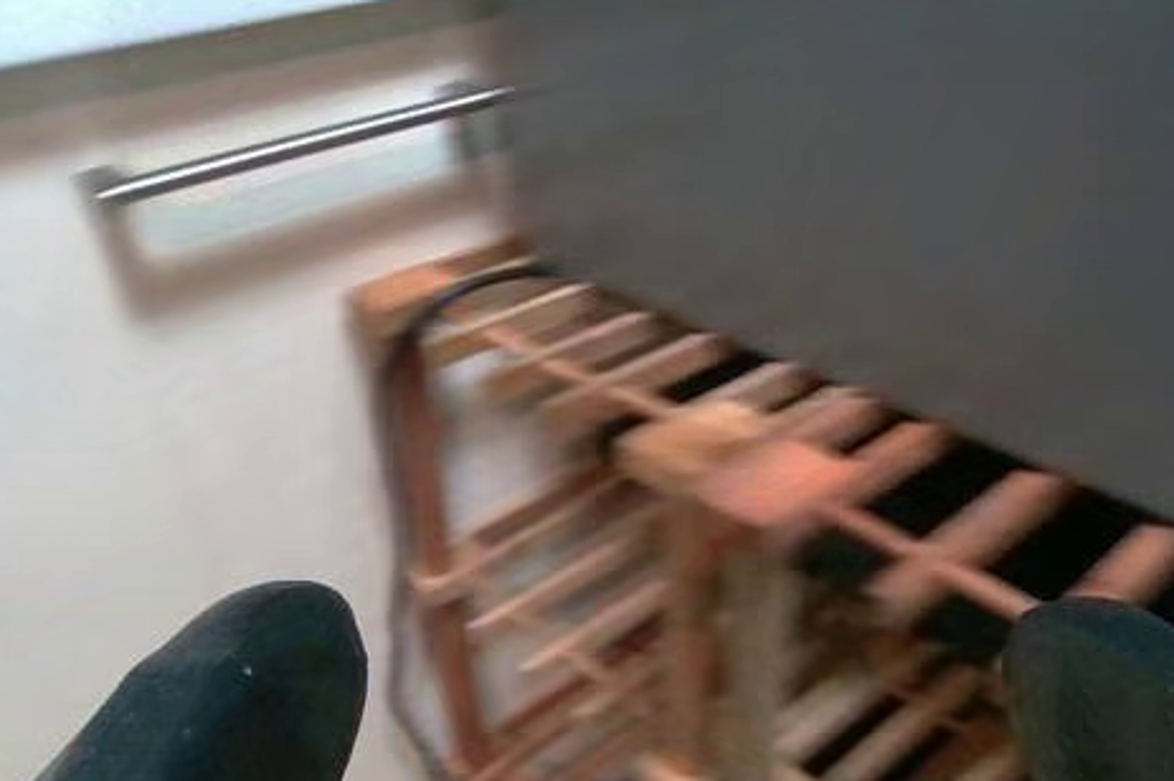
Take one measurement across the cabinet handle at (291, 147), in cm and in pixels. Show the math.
Actual size ≈ 19.0 cm
Opposite edges: (89, 192), (500, 102)
Size in pixels = √((500 − 89)² + (192 − 102)²) = 421 px
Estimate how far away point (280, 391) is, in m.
0.50
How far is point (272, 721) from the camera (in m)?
0.08
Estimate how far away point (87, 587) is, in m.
0.47
